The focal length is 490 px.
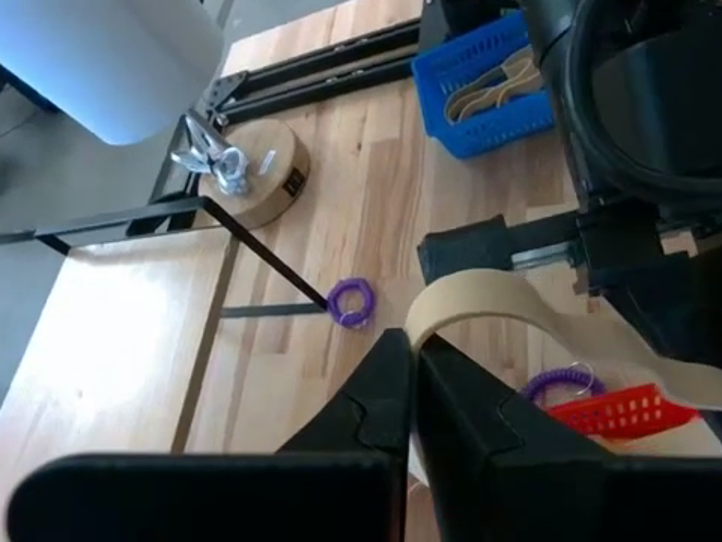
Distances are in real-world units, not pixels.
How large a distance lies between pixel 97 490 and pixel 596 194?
6.84 inches

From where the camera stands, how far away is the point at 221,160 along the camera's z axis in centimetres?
53.2

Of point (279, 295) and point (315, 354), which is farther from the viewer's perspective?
point (279, 295)

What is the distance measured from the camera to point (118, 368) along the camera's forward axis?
35.2 cm

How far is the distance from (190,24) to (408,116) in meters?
0.24

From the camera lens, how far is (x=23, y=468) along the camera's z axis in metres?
0.35

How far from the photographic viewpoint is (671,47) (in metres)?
0.12

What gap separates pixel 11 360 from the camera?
2.07 m

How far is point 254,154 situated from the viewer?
0.57m

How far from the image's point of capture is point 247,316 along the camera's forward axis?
0.51 metres

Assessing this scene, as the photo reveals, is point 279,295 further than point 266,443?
Yes

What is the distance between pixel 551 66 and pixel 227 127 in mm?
571

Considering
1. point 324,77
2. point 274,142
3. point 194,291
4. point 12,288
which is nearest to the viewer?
point 194,291

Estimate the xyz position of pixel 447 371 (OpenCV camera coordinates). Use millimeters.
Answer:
(15, 17, 84)

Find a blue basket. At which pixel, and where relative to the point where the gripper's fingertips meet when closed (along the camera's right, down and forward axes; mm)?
[483, 94], offset (110, -194, 369)

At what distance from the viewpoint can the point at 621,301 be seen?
0.555 ft

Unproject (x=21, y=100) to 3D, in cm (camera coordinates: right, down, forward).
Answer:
(-236.0, -118.7, 336.3)

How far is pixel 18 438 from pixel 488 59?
0.53 meters
